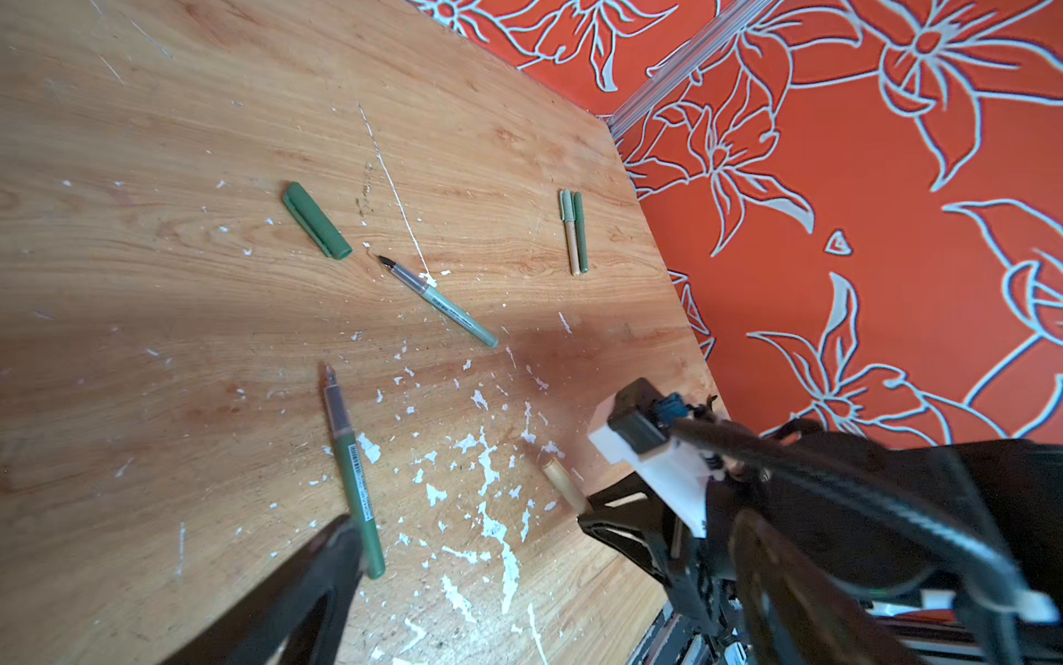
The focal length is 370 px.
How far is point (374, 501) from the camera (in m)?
0.235
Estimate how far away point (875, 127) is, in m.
0.586
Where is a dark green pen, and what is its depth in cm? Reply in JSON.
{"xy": [351, 466], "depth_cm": 22.5}
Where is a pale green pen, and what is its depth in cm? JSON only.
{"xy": [437, 301], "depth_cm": 31.7}
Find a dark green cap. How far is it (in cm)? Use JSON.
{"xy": [315, 226], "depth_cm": 26.9}
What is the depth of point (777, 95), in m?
0.669
